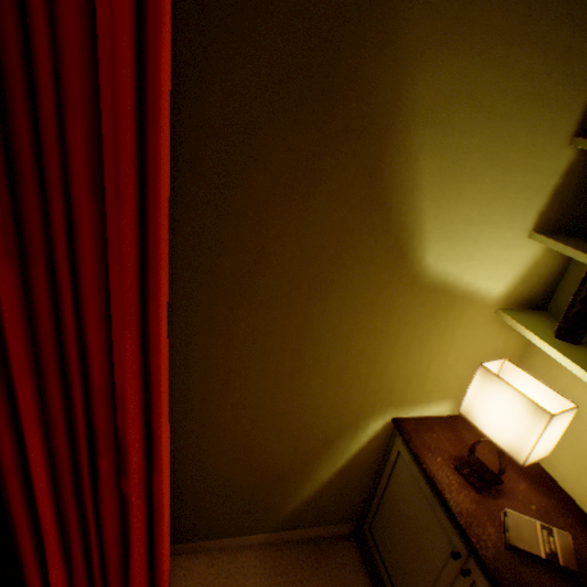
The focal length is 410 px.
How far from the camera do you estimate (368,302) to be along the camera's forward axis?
1414 millimetres

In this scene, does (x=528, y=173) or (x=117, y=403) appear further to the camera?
(x=528, y=173)

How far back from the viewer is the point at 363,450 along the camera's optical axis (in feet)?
5.69

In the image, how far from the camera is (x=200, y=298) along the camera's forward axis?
128cm

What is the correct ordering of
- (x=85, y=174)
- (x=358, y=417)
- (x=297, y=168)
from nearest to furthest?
(x=85, y=174) < (x=297, y=168) < (x=358, y=417)

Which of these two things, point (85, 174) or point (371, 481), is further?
point (371, 481)

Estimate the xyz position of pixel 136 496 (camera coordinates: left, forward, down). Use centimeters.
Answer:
(49, 125, 64)

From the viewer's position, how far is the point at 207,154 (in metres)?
1.12

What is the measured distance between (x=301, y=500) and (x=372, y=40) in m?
1.74

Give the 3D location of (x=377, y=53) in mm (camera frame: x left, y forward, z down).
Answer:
(-218, 1105, -602)

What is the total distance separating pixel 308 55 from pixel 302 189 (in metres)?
0.32

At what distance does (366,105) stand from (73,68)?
688 mm

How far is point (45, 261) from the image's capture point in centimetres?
97

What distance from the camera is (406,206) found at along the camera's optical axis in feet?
4.25

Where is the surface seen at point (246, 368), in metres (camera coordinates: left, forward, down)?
(0.16, 1.42, 0.27)

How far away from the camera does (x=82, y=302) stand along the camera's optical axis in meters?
1.01

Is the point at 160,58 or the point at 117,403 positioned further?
the point at 117,403

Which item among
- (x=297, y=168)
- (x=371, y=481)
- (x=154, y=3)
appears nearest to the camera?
(x=154, y=3)

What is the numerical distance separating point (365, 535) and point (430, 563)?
0.55 metres

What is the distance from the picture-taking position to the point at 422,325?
59.4 inches

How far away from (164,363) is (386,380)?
2.85ft

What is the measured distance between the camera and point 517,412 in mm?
1221

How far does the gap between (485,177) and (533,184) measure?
194 mm
